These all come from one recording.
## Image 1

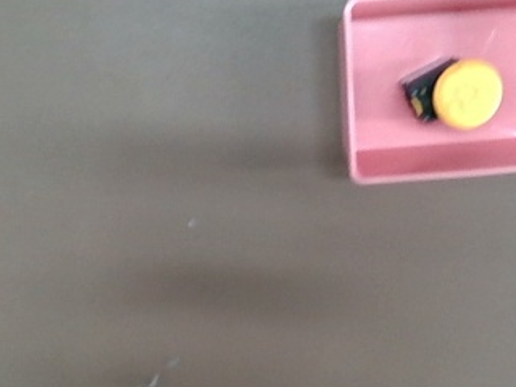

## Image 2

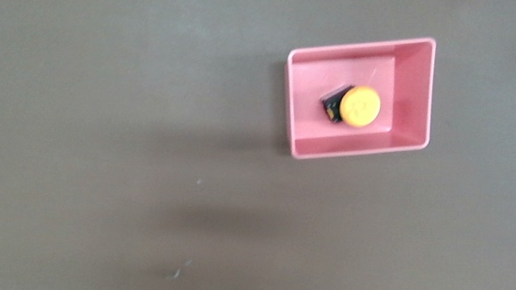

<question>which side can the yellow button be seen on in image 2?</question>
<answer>right</answer>
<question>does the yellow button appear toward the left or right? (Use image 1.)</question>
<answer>right</answer>
